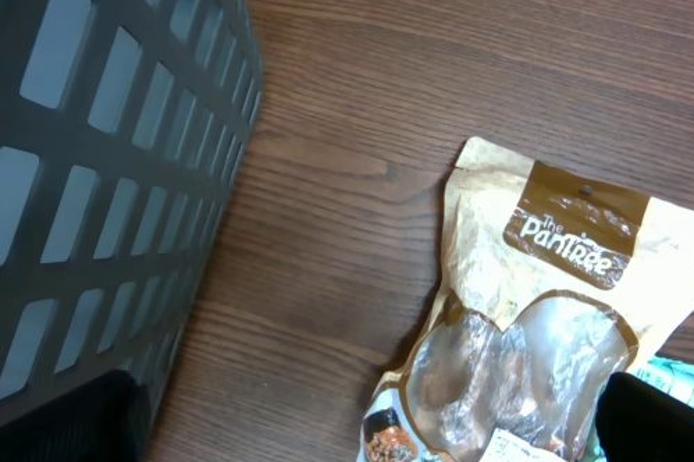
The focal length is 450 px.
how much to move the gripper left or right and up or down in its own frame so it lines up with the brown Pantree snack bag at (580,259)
Right by 130mm and down by 54mm

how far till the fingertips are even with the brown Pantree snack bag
About 159mm

